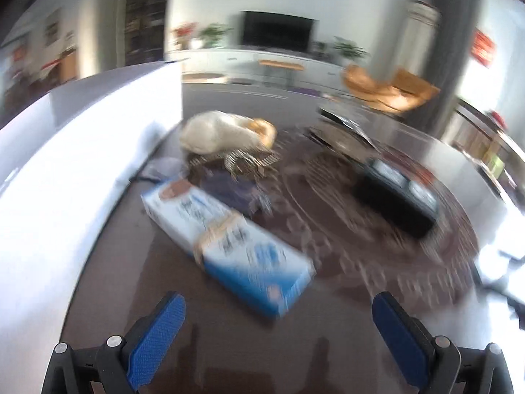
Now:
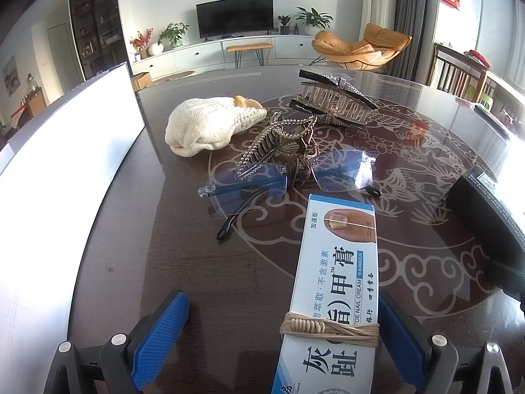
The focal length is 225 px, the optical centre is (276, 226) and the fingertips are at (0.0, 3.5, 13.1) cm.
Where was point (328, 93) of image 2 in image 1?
[339, 132]
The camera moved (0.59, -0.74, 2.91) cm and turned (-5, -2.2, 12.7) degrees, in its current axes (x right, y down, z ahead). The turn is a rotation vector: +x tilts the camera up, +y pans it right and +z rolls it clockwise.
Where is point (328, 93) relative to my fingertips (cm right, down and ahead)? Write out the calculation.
Match in image 1: (339, 132)
Lens distortion: too large to triangulate
Depth by eye ≈ 17.8 cm
Right of the camera ≈ 4.8 cm
Down from the camera ≈ -12.4 cm
Offset = (right, down, depth) − fingertips = (4.8, -12.4, 17.8) − (0.0, 3.5, 13.1) = (4.8, -15.9, 4.7) cm
Between the fingers? no
